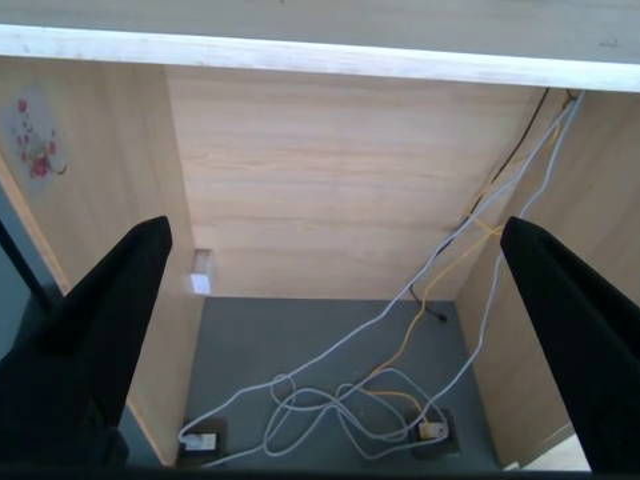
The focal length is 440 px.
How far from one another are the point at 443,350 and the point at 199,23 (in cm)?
118.1

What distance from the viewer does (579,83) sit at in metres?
0.22

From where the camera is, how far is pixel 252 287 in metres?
1.24

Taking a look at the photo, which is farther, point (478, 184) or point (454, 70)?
point (478, 184)

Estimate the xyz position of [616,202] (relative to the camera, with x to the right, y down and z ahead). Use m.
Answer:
(0.493, -0.062, 0.759)

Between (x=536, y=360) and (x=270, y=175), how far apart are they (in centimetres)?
68.7

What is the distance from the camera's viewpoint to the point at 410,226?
1107 mm

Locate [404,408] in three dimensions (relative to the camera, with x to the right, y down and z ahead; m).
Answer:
(0.215, 0.429, 1.130)

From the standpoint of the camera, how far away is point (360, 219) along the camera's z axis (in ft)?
3.55

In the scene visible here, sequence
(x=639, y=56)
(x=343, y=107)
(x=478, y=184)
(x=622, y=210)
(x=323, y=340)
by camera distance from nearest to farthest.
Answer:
(x=639, y=56)
(x=622, y=210)
(x=343, y=107)
(x=478, y=184)
(x=323, y=340)

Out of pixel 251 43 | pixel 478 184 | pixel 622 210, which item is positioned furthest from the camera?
pixel 478 184

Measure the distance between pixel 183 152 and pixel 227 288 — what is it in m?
0.46

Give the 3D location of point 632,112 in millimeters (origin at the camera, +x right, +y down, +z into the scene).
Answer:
(497, -202, 731)

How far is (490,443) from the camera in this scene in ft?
3.62

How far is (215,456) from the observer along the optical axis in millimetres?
1018

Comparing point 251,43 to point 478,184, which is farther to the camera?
point 478,184

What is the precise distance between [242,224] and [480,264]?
628 millimetres

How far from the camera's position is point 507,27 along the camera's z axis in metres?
0.24

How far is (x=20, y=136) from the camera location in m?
0.27

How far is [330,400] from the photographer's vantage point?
112.2cm

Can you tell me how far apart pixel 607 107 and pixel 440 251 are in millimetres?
504

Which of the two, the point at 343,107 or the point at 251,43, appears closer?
the point at 251,43

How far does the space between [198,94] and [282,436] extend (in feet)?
2.58
